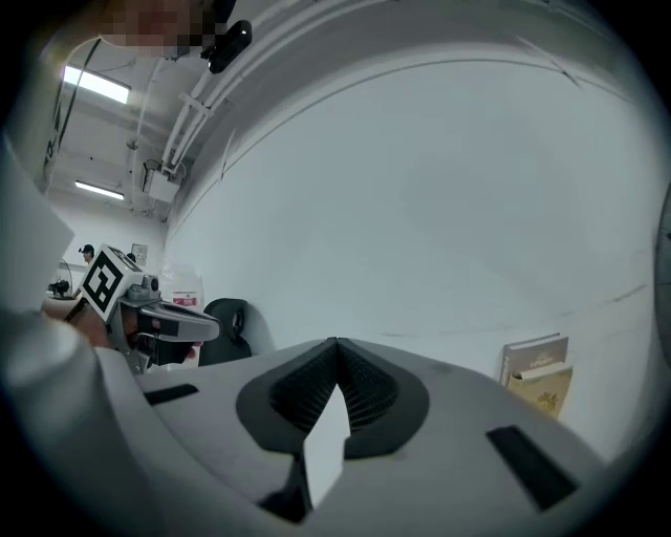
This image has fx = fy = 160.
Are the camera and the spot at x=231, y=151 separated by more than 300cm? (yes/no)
no
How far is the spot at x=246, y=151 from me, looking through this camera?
92.3cm
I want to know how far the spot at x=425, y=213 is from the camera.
36.8cm
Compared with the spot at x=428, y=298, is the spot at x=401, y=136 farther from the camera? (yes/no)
yes
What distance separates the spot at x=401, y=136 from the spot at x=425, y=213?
29.0cm
